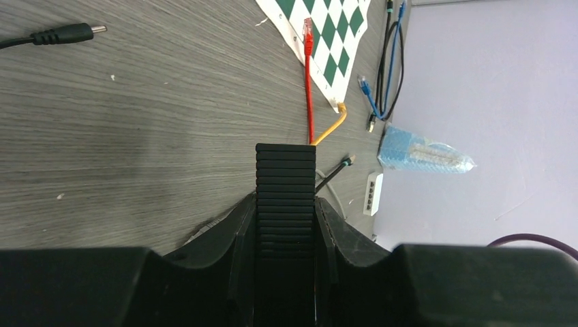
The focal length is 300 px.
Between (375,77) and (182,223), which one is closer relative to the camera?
(182,223)

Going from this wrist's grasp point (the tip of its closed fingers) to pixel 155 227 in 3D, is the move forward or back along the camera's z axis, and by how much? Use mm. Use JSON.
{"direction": "forward", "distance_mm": 66}

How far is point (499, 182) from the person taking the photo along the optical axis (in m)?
0.772

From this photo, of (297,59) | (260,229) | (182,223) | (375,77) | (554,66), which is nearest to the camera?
(260,229)

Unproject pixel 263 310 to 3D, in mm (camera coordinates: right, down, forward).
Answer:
(-11, 60, 120)

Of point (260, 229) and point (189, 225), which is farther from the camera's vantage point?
point (189, 225)

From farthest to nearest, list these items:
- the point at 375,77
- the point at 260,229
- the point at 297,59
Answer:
the point at 375,77, the point at 297,59, the point at 260,229

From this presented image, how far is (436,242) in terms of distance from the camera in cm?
84.7

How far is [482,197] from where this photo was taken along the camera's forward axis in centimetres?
79.0

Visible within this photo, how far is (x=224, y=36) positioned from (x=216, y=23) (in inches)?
0.49

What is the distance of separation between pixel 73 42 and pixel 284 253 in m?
0.148

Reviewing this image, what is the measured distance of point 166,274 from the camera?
0.041 m

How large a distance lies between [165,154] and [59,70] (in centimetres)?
8.0

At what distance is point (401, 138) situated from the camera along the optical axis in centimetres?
76.7

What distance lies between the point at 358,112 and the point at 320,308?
528 mm

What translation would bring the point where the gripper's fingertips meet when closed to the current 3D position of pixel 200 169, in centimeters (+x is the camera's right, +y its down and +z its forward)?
(-7.1, -1.4, 9.5)

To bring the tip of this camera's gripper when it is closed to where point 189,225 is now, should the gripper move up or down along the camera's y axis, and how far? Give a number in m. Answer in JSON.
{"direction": "down", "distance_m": 0.033}

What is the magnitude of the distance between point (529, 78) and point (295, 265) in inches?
35.51

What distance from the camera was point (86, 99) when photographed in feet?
0.530

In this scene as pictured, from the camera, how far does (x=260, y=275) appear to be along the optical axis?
12.2 cm

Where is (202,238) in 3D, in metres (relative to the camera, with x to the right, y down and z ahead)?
(-0.026, 0.022, 0.088)

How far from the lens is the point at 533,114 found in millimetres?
735

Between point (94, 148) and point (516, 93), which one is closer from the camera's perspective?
point (94, 148)

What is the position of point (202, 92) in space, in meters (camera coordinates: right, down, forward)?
(-0.068, -0.057, 0.232)

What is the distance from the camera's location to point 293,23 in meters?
0.327

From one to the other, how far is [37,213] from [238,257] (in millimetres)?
137

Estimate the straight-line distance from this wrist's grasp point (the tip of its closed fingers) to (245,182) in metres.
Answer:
0.157
